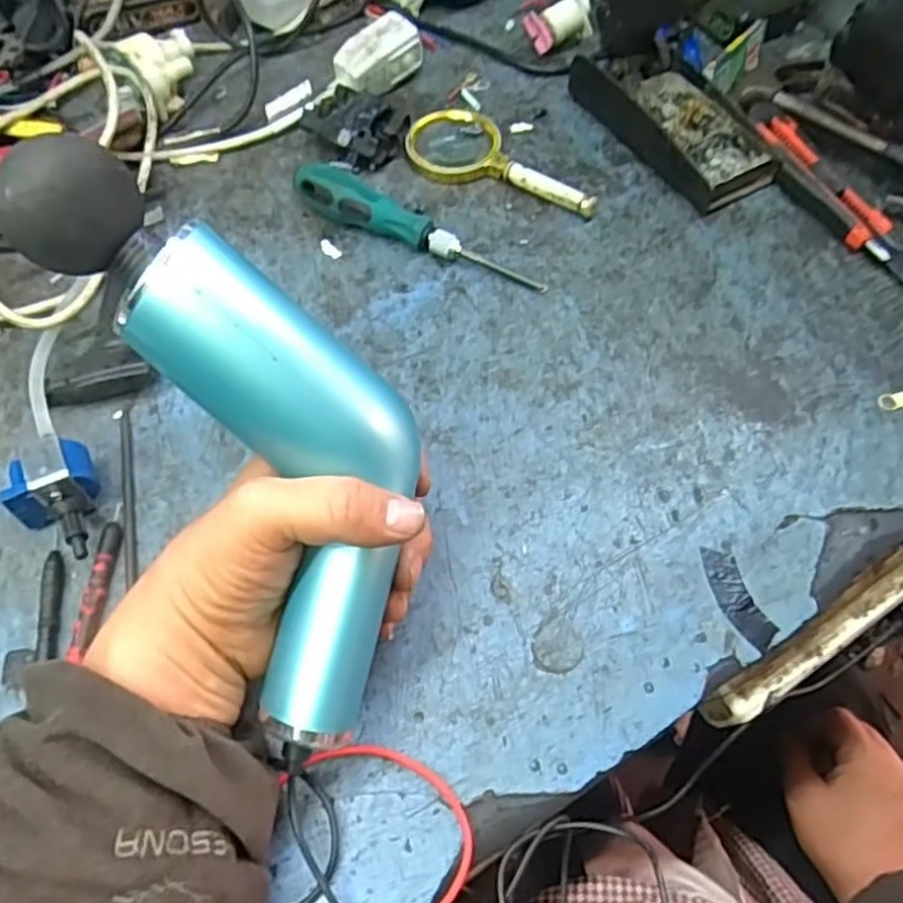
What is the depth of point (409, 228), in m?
0.464
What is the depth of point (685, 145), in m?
0.524
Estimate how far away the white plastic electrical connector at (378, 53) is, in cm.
56.0
